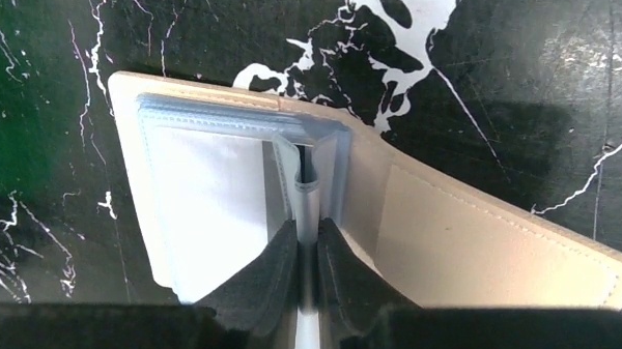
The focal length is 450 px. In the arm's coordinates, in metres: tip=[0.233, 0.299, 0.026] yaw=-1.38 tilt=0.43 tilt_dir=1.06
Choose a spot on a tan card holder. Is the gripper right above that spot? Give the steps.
Tan card holder: at (484, 237)
Where the gripper would land: (317, 206)
Error right in the image ≈ 0.055 m
Error up in the image ≈ 0.009 m (measured in the arm's xy plane; from this camera angle, the point appears below the landing spot)
Image right, in the arm's axes = (cos(yaw), sin(yaw)) = (cos(-1.38), sin(-1.38)) = (0.190, -0.982)
Image up, in the arm's axes = (-sin(yaw), cos(yaw)) = (0.982, 0.190)
Move = error right · image right + error up · image up = 0.055 · (0.190, -0.982) + 0.009 · (0.982, 0.190) = (0.019, -0.052) m
New position = tip + move = (0.233, 0.299) + (0.019, -0.052) = (0.252, 0.247) m
Length of the move = √(0.019² + (-0.052)²) = 0.055 m
Lined up (within 0.02 m)? 0.055 ≥ 0.02, so no
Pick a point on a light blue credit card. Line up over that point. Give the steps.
Light blue credit card: at (204, 196)
Where the gripper would land: (317, 206)
Error right in the image ≈ -0.038 m
Error up in the image ≈ 0.004 m
Image right, in the arm's axes = (cos(yaw), sin(yaw)) = (cos(-1.38), sin(-1.38)) = (0.190, -0.982)
Image up, in the arm's axes = (-sin(yaw), cos(yaw)) = (0.982, 0.190)
Move = error right · image right + error up · image up = -0.038 · (0.190, -0.982) + 0.004 · (0.982, 0.190) = (-0.003, 0.038) m
New position = tip + move = (0.233, 0.299) + (-0.003, 0.038) = (0.230, 0.337) m
Length of the move = √((-0.003)² + 0.038²) = 0.038 m
Already lined up (within 0.02 m)? 0.038 ≥ 0.02, so no
